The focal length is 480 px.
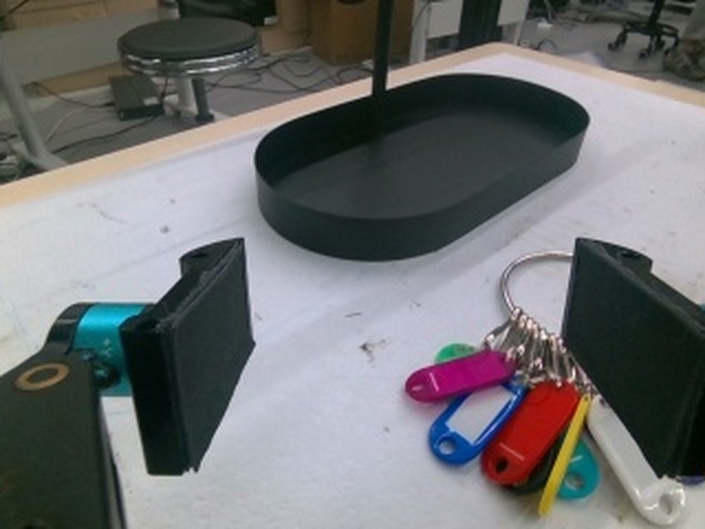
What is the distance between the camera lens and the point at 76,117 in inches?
76.73

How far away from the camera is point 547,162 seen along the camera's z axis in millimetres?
336

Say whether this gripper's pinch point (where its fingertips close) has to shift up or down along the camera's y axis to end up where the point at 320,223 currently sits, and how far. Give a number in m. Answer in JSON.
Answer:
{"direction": "up", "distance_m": 0.030}

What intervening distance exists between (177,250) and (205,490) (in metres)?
0.152

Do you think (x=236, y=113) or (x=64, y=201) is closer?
(x=64, y=201)

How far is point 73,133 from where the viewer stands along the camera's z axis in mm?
1831

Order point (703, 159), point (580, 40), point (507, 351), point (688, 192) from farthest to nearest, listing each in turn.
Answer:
point (580, 40)
point (703, 159)
point (688, 192)
point (507, 351)

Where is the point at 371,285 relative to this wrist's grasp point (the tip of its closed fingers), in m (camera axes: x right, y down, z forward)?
(-0.002, 0.004, 0.151)

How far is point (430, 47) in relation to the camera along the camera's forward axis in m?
2.378

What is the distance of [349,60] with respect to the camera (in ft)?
8.375

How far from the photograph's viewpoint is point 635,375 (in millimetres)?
83

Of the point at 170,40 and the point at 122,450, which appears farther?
the point at 170,40

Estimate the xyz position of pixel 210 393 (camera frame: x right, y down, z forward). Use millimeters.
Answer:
(-25, 23, 85)

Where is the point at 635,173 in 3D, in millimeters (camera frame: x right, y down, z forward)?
(225, -73, 371)

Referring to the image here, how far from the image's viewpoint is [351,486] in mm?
178

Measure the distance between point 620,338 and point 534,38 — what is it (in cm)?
330.9

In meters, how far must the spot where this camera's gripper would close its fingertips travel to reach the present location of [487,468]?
0.104

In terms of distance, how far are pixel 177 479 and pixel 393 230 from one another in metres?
0.159

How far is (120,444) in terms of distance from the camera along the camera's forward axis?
0.623 ft

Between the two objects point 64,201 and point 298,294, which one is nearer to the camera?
point 298,294

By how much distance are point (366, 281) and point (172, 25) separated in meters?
1.120

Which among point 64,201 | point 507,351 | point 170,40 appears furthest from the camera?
point 170,40

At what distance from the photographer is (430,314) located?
24.8 cm

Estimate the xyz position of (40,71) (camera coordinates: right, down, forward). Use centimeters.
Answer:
(-95.9, -59.4, 148.9)

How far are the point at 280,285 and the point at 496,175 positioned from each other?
198mm

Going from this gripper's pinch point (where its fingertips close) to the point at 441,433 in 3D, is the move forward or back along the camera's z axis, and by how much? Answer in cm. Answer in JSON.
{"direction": "forward", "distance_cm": 7.8}

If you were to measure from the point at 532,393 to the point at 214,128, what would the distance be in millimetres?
387
